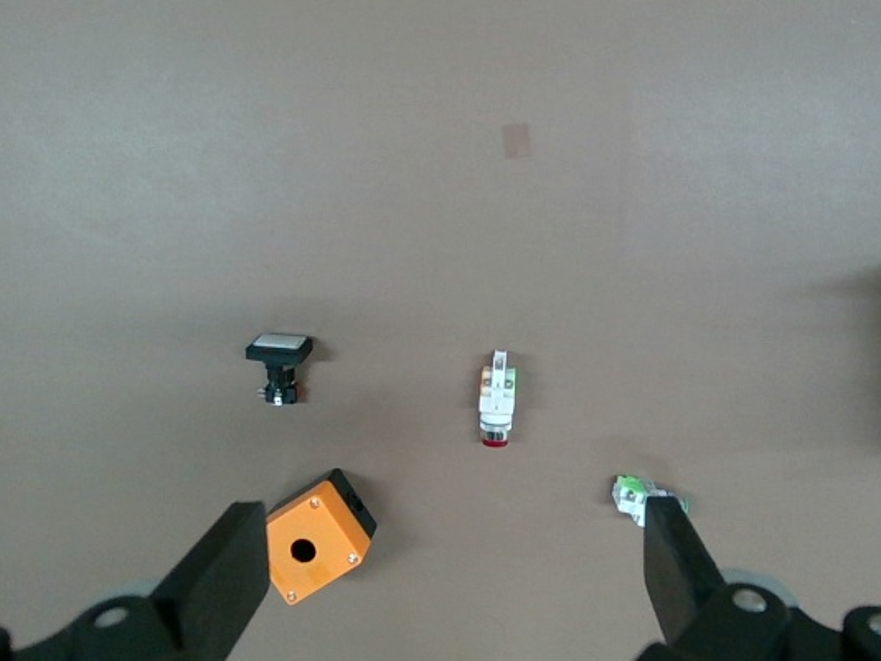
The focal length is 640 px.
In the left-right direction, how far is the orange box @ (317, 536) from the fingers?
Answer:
left by 14.4 cm
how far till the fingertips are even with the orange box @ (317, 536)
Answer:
35.6 cm
